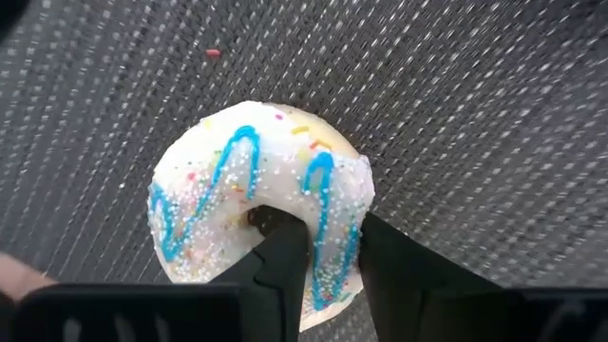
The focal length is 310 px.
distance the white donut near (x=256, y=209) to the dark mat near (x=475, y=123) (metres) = 0.09
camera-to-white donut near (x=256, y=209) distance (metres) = 0.10
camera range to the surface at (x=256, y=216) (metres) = 0.11
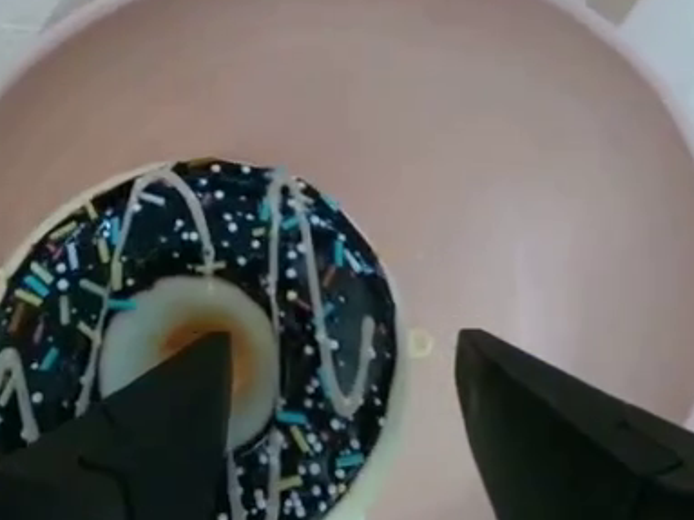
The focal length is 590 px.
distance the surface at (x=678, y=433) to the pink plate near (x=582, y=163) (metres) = 0.09
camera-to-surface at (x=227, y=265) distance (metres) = 0.10
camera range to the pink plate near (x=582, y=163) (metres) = 0.15
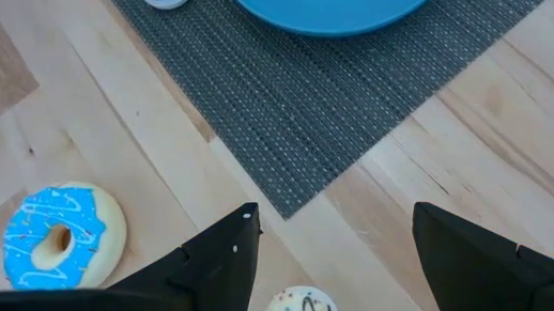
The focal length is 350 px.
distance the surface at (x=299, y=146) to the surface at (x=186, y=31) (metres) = 0.15
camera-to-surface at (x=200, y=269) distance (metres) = 0.07
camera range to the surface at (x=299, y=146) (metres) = 0.26
